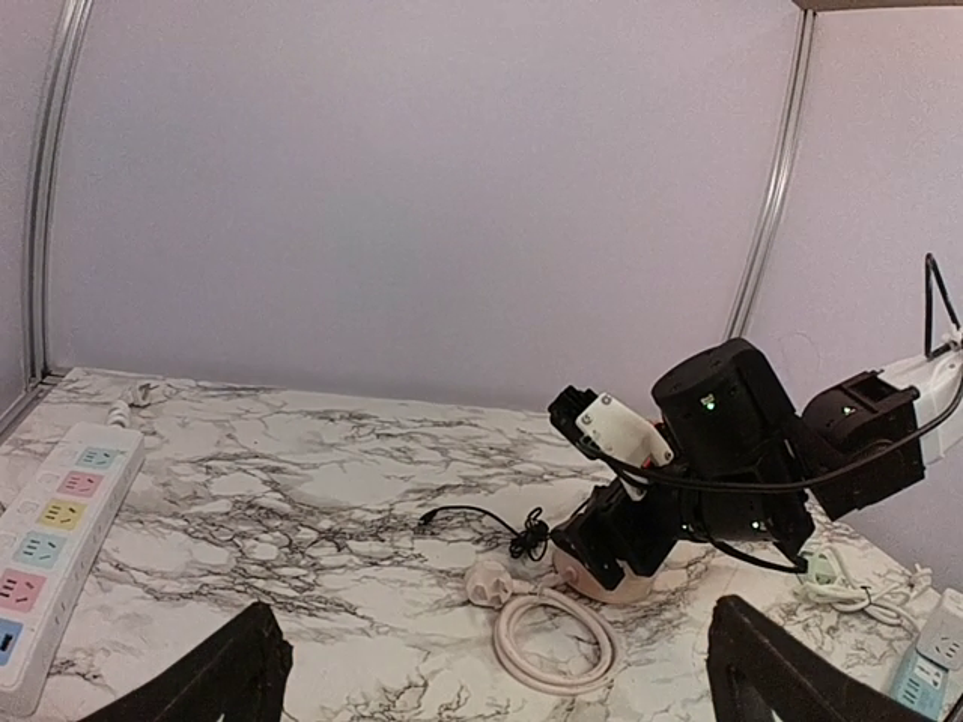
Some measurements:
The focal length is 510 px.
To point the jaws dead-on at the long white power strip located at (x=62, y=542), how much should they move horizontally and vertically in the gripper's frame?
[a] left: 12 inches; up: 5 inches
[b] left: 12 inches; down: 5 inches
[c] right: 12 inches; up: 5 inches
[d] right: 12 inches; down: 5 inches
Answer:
[b] left: 12 inches; down: 5 inches
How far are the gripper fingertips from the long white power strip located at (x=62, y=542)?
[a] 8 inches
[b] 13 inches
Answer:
[b] 13 inches
